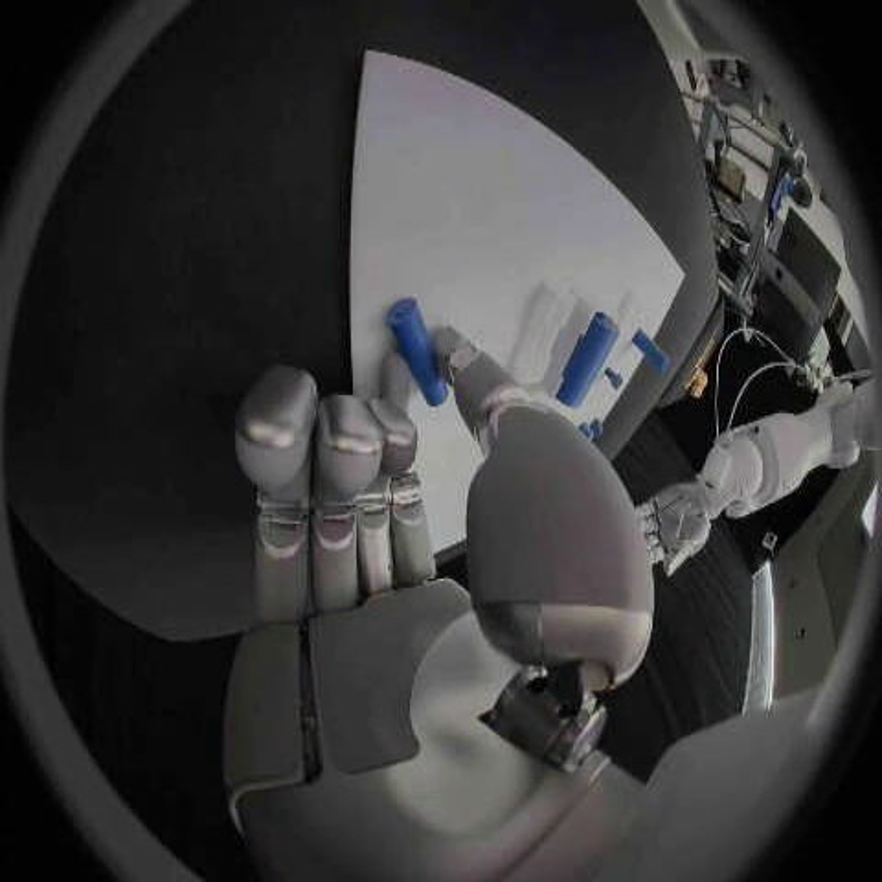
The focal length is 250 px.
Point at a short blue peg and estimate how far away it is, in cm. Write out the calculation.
Position in the image: (418, 351)
Edges: (396, 302), (438, 404)
Size in pixels = √((438 − 396)² + (404 − 302)²) = 110 px
Actual size ≈ 5.2 cm
Depth = focal length × actual size / size in pixels = 250 × 5.2 / 110 = 11.8 cm
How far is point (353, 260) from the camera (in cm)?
8.5
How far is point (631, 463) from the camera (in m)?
1.34
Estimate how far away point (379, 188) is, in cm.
7.2
